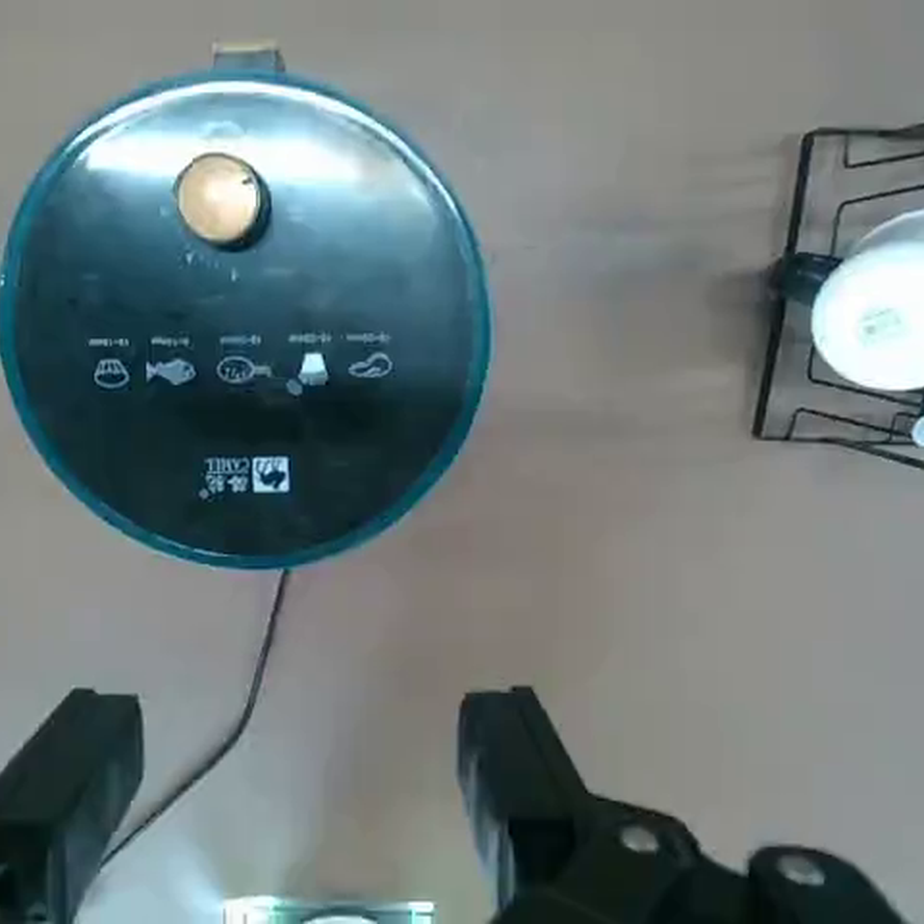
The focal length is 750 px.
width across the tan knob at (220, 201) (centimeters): 3.6
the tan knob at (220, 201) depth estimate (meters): 0.282
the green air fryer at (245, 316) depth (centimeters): 31.1
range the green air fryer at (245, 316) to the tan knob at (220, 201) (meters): 0.048
